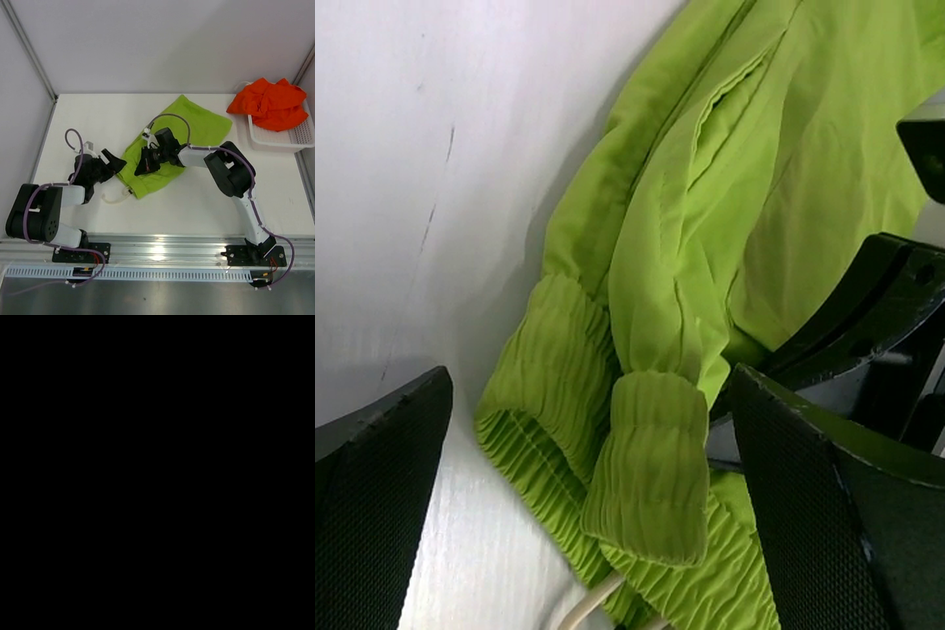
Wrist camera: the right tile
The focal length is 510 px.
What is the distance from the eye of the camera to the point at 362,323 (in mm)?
126

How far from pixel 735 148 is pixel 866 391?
0.100m

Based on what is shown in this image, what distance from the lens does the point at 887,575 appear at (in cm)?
7.4

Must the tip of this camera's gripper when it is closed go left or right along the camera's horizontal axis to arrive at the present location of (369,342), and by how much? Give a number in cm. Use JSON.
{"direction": "left", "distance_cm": 5.4}

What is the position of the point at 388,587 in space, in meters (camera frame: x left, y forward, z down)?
(0.051, 0.104, 0.057)

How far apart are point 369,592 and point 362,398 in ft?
0.161

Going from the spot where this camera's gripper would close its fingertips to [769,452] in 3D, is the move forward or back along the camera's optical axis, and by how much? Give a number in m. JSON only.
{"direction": "back", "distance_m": 0.028}

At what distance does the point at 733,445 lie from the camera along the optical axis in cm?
17.8

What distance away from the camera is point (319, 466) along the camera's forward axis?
0.257ft

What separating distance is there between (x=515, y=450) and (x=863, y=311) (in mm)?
129

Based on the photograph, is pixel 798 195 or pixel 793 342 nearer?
pixel 793 342

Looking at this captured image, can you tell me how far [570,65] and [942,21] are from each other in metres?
0.462

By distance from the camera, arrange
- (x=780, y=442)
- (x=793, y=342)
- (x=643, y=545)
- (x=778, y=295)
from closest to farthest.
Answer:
(x=780, y=442) → (x=643, y=545) → (x=793, y=342) → (x=778, y=295)

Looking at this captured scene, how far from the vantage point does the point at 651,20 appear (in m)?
0.202

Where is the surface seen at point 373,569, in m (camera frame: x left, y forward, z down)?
(0.050, 0.097, 0.050)

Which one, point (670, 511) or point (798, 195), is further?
point (798, 195)

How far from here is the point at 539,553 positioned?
16.9 centimetres

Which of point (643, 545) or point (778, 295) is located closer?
point (643, 545)

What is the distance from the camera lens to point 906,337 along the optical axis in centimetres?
18.2

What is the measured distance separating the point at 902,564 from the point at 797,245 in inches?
8.22

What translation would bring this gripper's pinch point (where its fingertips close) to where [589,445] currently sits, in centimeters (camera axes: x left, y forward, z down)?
(0.0, 1.4, 2.5)

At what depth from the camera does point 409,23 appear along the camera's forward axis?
0.133 metres

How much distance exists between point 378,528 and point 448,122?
10.6 centimetres

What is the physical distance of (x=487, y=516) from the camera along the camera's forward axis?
15.4 cm

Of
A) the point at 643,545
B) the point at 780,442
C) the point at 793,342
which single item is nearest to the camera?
the point at 780,442

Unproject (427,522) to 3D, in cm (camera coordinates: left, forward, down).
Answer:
(5.7, 14.0, 5.8)

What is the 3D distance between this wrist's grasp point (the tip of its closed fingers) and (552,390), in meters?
0.011
